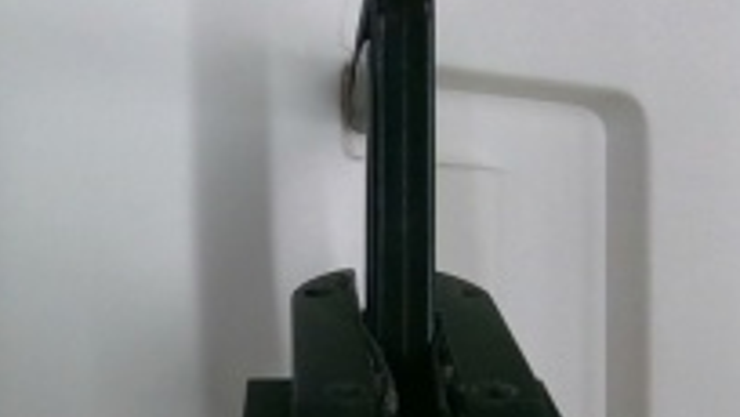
Please tell me the depth of the point at (357, 415) as seen from the camera.
Approx. 0.076 m
How far would I have to move to get from the point at (404, 212) to the point at (357, 415) in a straight line?
Approx. 0.025 m
Distance of the point at (437, 328) from the lens?
Approx. 0.093 m
What's the range from the camera to the point at (393, 88)?
Approx. 0.092 m
How far does the point at (404, 244) lie from the point of view of this shot?
Approx. 0.091 m
Looking at this photo, what's the depth of the point at (408, 146)?
Approx. 0.092 m
How far off is the point at (408, 146) from the point at (404, 244)?
Approx. 0.011 m
